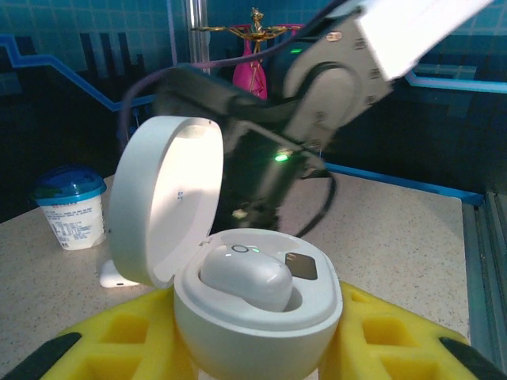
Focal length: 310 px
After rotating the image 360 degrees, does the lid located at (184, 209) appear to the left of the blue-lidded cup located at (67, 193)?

no

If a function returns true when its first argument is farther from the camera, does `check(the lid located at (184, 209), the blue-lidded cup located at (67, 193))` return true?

no

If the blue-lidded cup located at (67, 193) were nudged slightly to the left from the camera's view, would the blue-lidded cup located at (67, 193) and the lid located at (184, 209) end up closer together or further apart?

further apart

